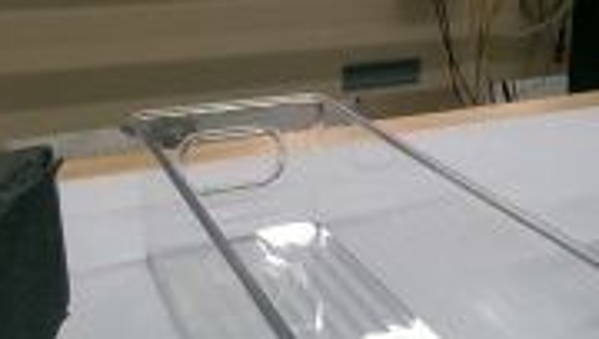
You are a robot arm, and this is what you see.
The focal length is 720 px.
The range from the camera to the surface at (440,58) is 1.753m.
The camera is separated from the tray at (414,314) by 0.312m.
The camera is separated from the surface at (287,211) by 0.405m.
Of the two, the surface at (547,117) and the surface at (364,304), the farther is the surface at (547,117).
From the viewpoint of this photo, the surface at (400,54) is 1.713m away.
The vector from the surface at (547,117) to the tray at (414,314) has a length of 0.324m.
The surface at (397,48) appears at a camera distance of 1.703m.
